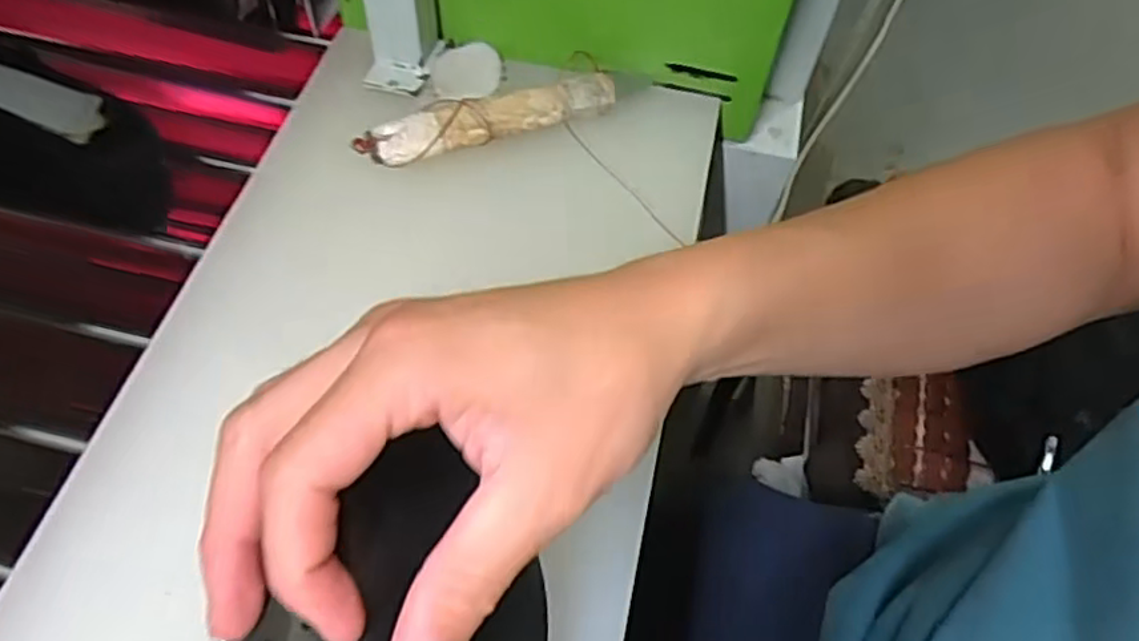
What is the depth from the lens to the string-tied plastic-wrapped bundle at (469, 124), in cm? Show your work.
Edges: (355, 151), (614, 82)
Real size across the line of sight ≈ 14.9 cm
Size in the image = √((614 − 355)² + (151 − 82)²) = 268 px
Focal length ≈ 790 px
Distance from the camera = focal length × real size ÷ size in the image = 790 × 14.9 ÷ 268 = 43.9 cm
